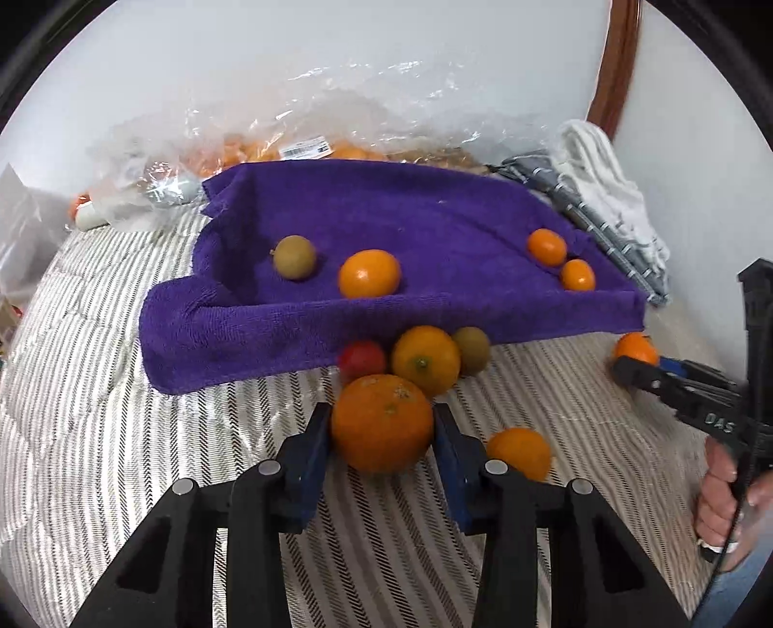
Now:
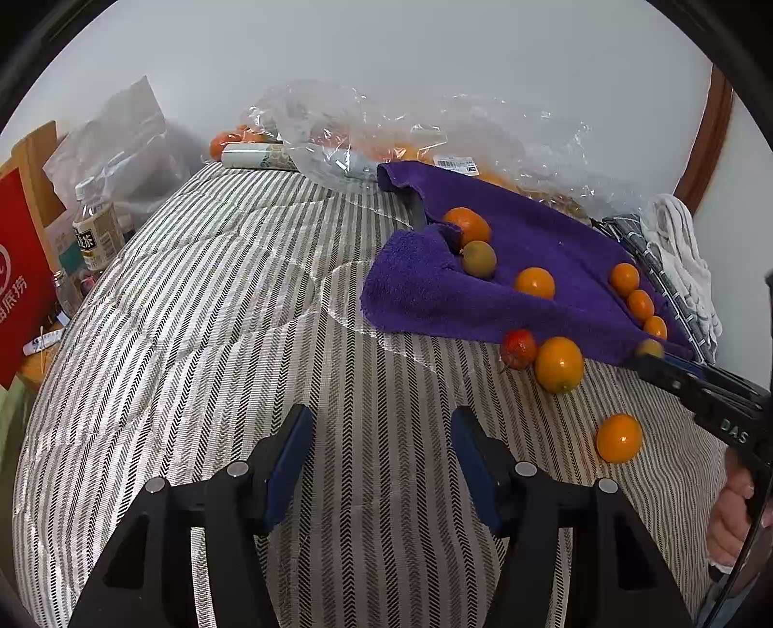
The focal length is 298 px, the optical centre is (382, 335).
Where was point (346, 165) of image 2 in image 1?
[178, 193]
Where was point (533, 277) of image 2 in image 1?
[359, 266]
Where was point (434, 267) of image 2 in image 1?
[184, 311]
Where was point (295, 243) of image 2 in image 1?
[118, 304]
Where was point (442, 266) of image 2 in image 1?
[190, 309]
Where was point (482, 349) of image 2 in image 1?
[293, 381]
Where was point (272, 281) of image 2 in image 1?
[94, 357]
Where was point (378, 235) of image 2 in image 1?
hidden
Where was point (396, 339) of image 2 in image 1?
[190, 395]
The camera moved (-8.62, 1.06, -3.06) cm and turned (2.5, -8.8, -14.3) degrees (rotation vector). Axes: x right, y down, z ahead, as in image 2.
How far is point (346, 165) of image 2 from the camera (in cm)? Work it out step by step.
Same point in image 1: (178, 193)
Lens distortion: too large to triangulate
Depth by eye ≈ 27.5 cm
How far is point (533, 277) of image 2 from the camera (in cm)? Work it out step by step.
Same point in image 1: (359, 266)
Lens distortion: too large to triangulate
Depth by eye ≈ 18.3 cm
